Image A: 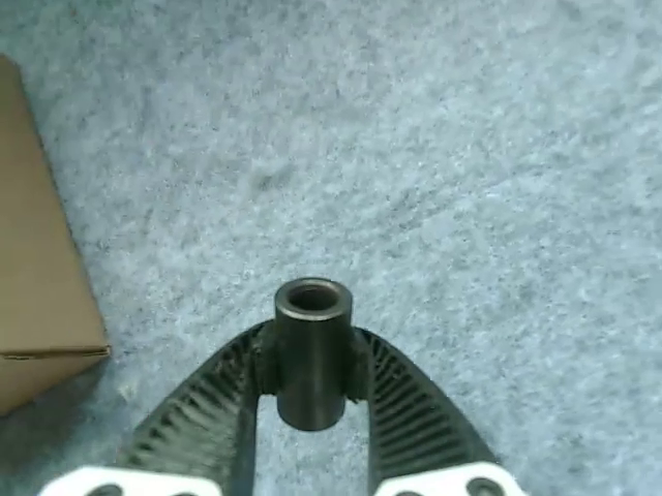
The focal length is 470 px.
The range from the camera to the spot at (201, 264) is 7in.
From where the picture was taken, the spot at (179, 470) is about 3in away.
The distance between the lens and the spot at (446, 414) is 4in.
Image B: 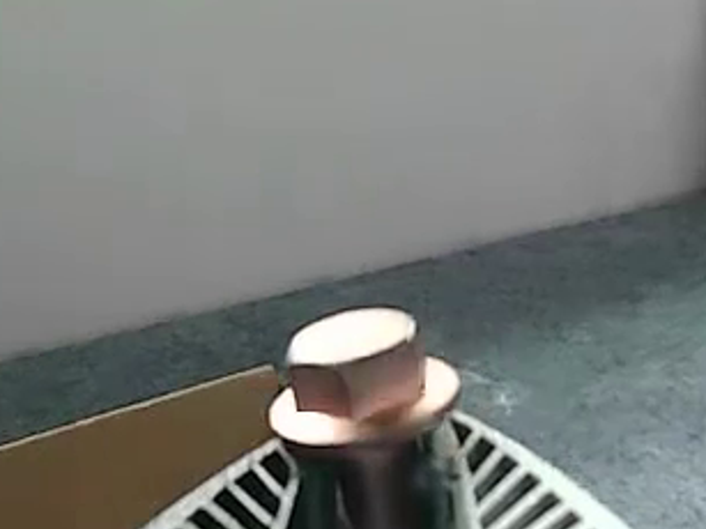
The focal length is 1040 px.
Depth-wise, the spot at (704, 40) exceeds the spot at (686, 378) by 6in.
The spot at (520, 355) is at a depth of 18in.
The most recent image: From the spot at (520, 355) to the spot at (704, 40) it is 10in.
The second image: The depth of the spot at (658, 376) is 17in.
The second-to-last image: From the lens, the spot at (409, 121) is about 7in away.
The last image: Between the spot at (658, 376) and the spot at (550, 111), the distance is 7in.
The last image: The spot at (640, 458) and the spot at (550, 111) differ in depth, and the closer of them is the spot at (640, 458).
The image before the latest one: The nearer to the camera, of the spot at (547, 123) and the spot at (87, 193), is the spot at (547, 123).
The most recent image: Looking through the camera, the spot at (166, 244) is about 20in away.
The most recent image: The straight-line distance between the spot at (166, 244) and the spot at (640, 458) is 10in.
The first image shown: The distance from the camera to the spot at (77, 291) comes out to 7in.
